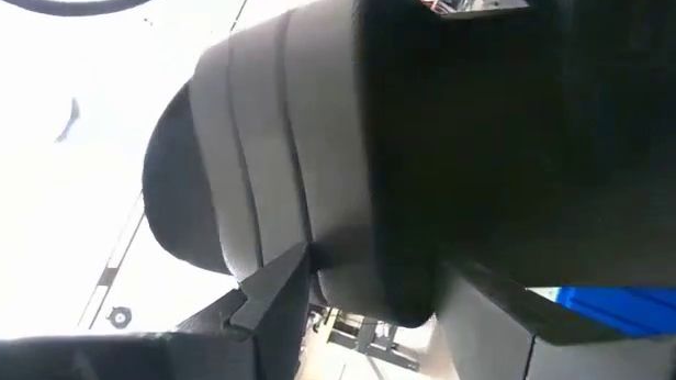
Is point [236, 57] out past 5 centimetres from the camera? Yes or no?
yes

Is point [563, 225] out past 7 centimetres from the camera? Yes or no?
yes

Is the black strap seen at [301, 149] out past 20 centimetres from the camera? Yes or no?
no

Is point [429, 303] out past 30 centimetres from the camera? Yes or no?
no

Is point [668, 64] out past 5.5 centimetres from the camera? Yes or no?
yes

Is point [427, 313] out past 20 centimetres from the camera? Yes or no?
no

